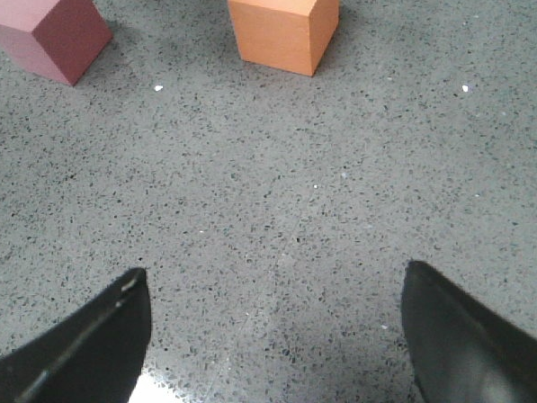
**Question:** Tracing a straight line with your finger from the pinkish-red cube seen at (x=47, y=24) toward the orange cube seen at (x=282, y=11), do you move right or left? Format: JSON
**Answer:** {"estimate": "right"}

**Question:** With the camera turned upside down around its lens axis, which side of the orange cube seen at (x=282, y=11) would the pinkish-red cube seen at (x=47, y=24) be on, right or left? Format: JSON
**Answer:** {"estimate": "right"}

